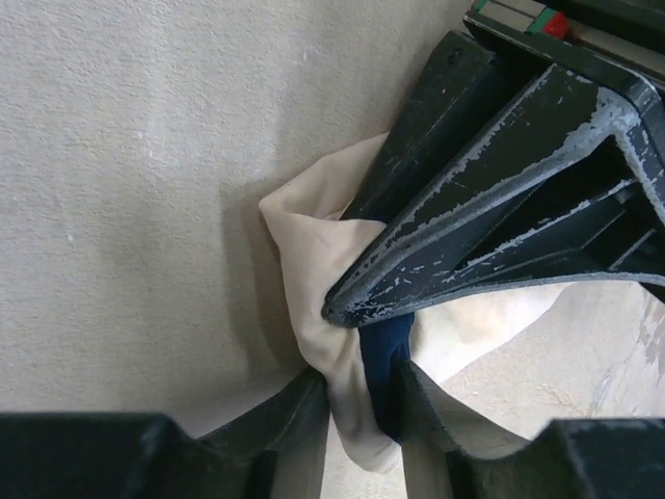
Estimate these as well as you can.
The surface at (21, 213) has a depth from the camera of 10 cm.
The surface at (21, 377) appears at a camera distance of 11 cm.
By my estimate, the surface at (312, 113) is 13 cm from the camera.
From the surface at (422, 213) to the surface at (660, 295) it is 14 cm.
Comparing the surface at (246, 404) with the surface at (591, 198), the nearer to the camera is the surface at (591, 198).
